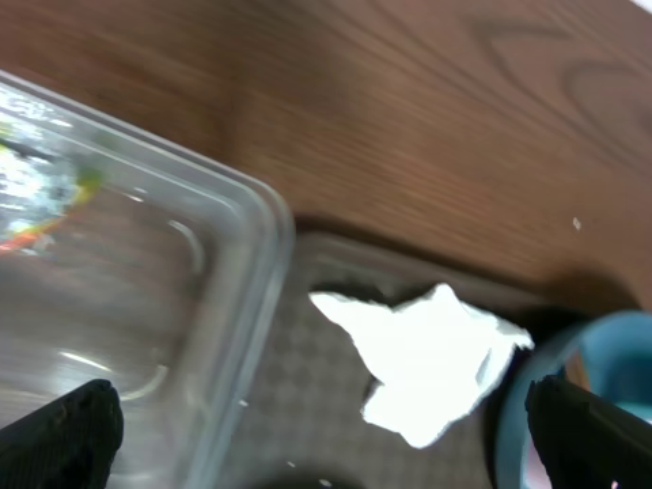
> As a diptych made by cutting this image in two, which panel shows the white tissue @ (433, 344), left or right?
Right.
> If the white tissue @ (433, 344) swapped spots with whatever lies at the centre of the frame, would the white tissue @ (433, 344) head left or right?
Left.
